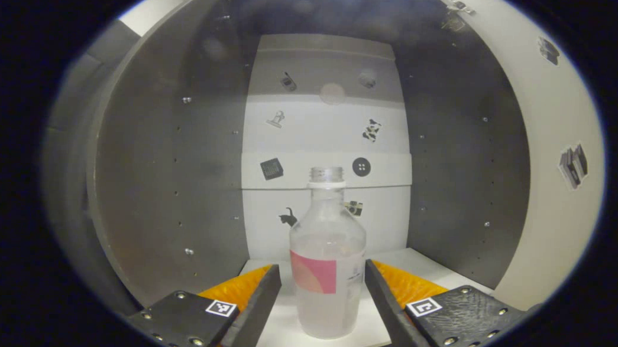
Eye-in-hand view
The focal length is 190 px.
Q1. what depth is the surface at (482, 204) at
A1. 0.180 metres.

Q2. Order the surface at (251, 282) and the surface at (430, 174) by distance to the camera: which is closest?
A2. The surface at (251, 282).

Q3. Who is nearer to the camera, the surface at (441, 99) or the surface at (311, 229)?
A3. The surface at (311, 229).

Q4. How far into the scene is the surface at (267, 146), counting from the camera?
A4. 0.370 metres.

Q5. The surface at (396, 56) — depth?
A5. 0.379 metres.

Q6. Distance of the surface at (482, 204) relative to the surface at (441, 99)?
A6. 0.220 metres.

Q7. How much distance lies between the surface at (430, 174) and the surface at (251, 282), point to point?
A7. 0.354 metres.

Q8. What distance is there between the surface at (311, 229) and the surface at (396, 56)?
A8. 0.529 metres.

